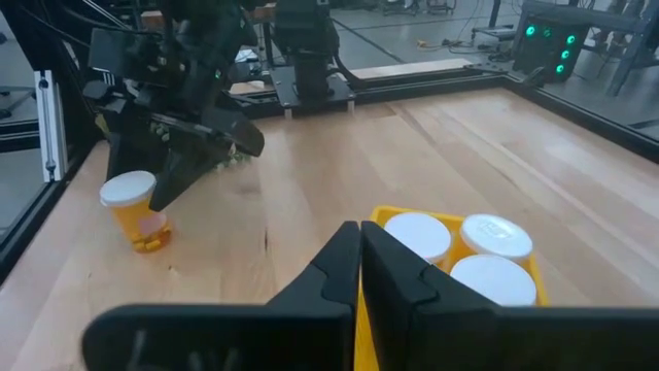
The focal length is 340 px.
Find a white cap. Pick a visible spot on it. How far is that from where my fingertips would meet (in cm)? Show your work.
Where the fingertips would meet: pixel (363, 244), depth: about 10.9 cm
White cap: pixel (417, 230), depth: about 22.9 cm
Ahead = object depth - fingertip depth = 22.9 - 10.9 = 12.0 cm
Right of the fingertips: about 4.9 cm
Down from the fingertips: about 1.1 cm
Total distance = sqrt(ahead^2 + right^2 + down^2) = sqrt(12.0^2 + 4.9^2 + 1.1^2) = 13.0 cm
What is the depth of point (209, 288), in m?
0.278
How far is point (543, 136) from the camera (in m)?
0.481
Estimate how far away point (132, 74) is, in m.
0.271
